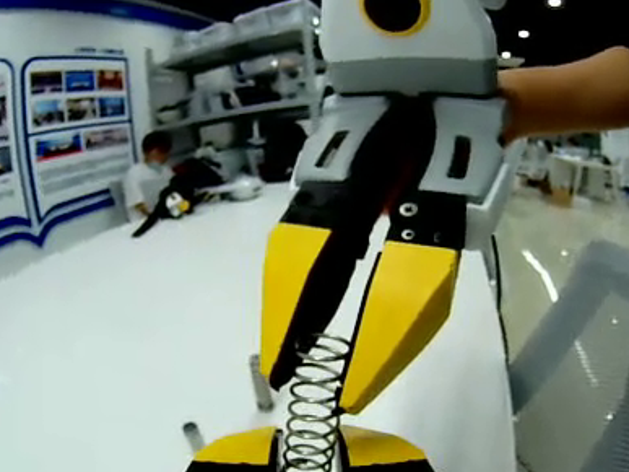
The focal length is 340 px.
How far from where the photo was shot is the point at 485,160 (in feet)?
0.348

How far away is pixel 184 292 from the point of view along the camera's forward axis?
545mm

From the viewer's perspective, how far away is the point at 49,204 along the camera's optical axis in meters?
1.762

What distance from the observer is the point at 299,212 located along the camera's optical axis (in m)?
0.113

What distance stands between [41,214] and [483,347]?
2.388 metres

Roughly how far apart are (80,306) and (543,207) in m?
5.061

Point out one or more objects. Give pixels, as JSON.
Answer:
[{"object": "spring", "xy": [311, 419]}]

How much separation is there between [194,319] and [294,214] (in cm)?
39.9

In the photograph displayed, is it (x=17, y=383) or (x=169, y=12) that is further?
(x=169, y=12)

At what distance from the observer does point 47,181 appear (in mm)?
1737

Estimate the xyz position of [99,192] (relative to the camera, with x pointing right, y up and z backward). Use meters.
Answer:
(-1.560, 0.347, -2.163)

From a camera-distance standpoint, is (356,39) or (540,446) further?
(540,446)

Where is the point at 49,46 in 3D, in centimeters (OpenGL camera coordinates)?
(-175.6, 134.6, -155.1)

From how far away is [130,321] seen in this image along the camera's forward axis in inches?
17.82

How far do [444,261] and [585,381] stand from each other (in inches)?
69.65

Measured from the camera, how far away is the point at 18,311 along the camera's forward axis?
1.601ft

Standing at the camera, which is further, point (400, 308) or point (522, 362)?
point (522, 362)

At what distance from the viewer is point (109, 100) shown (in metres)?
2.144
